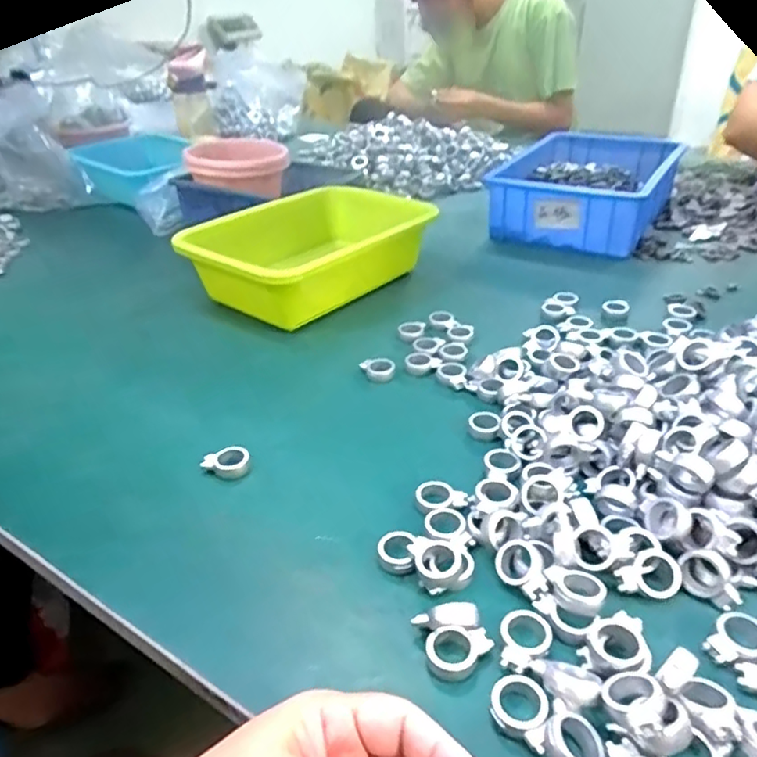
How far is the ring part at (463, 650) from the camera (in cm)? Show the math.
Edges: (425, 646), (494, 646)
Physical size: about 3.5 cm
Size in the image = 494 - 425 = 69 px
Focal length: about 610 px
Depth = focal length * physical size / size in the image = 610 * 3.5 / 69 = 30.9 cm
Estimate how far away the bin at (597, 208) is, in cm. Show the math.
Edges: (484, 177), (666, 203)
Physical size: about 26.1 cm
Size in the image = sqrt((666 - 484)^2 + (203 - 177)^2) = 184 px
Depth = focal length * physical size / size in the image = 610 * 26.1 / 184 = 86.5 cm
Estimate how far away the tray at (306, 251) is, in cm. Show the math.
Edges: (204, 289), (439, 211)
Physical size: about 28.8 cm
Size in the image = sqrt((439 - 204)^2 + (289 - 211)^2) = 248 px
Depth = focal length * physical size / size in the image = 610 * 28.8 / 248 = 70.8 cm
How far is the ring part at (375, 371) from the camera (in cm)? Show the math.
Edges: (359, 367), (395, 367)
Physical size: about 3.2 cm
Size in the image = 395 - 359 = 36 px
Depth = focal length * physical size / size in the image = 610 * 3.2 / 36 = 54.2 cm
